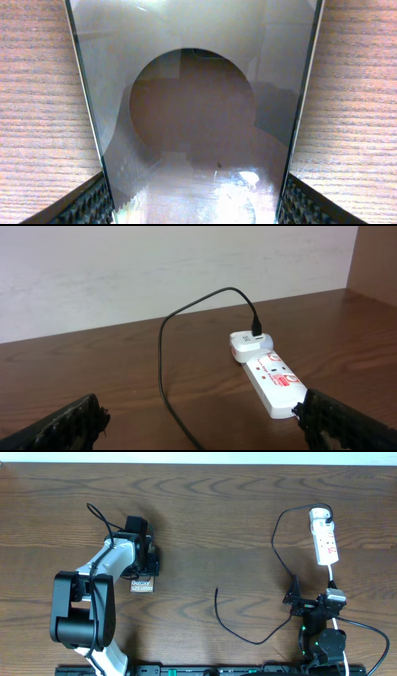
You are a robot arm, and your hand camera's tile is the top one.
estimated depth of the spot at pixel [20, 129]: 0.087 m
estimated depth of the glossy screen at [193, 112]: 0.078 m
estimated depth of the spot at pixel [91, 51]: 0.069 m
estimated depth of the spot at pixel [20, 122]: 0.086 m
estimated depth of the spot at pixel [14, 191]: 0.101 m
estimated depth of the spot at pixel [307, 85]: 0.076 m
